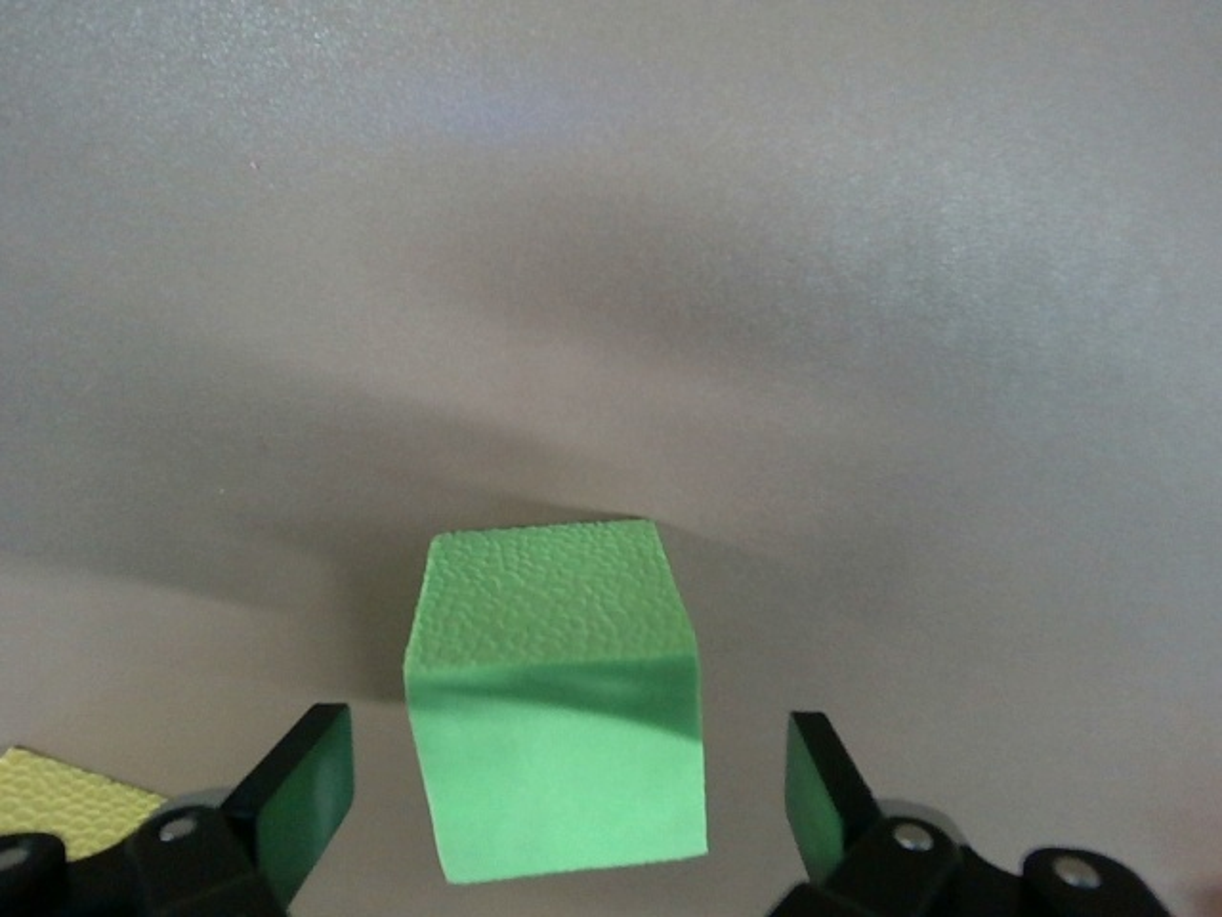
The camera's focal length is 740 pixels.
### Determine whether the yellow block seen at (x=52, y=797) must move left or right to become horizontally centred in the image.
Right

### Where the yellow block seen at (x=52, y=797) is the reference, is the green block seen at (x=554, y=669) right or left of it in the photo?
Right

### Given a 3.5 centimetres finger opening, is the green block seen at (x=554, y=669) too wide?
Yes

